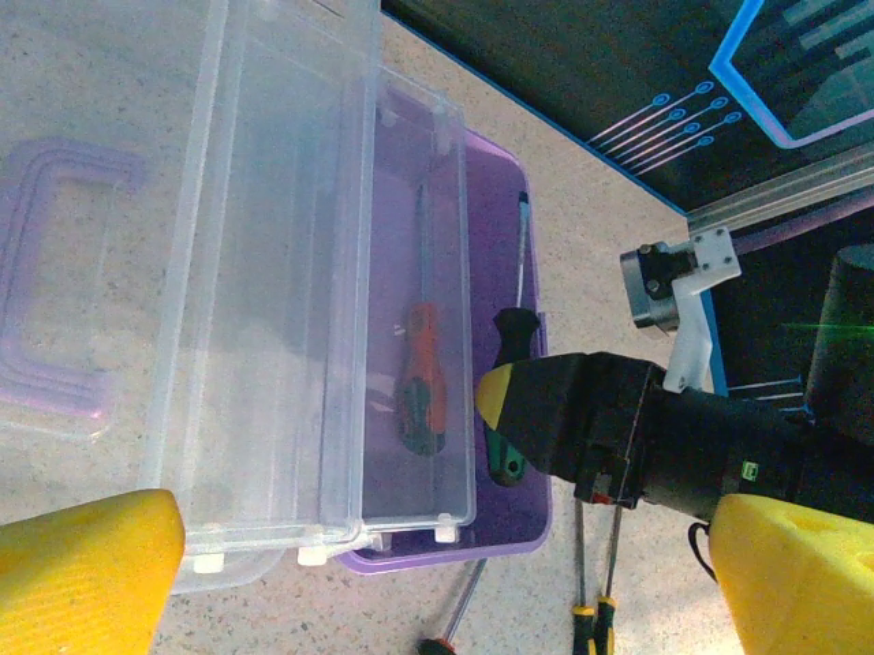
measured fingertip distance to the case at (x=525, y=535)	0.241 meters
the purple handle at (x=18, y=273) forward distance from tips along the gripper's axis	0.148 meters
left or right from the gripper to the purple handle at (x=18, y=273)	left
